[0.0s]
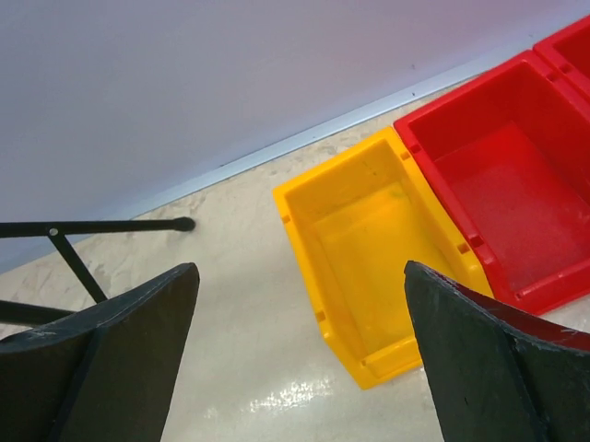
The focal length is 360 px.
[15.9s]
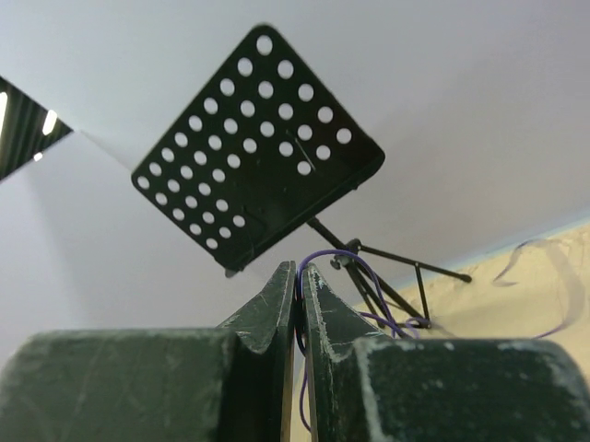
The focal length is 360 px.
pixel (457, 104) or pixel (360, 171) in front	pixel (360, 171)
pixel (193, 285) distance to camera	105 cm
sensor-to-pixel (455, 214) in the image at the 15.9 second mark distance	83 cm
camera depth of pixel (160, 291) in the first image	11 cm
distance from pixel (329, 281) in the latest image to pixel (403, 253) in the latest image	27 cm
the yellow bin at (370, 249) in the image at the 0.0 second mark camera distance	36 cm
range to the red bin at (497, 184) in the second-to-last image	33 cm
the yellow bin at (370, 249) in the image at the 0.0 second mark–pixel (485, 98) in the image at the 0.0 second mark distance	17 cm
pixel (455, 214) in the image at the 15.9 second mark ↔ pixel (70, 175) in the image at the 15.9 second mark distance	98 cm
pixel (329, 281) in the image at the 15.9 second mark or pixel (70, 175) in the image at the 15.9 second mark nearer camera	pixel (70, 175) in the image at the 15.9 second mark
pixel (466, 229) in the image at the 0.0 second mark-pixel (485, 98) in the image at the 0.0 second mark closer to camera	pixel (466, 229) in the image at the 0.0 second mark
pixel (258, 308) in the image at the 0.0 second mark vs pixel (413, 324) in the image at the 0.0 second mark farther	pixel (258, 308) in the image at the 0.0 second mark
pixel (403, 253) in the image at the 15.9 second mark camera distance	96 cm
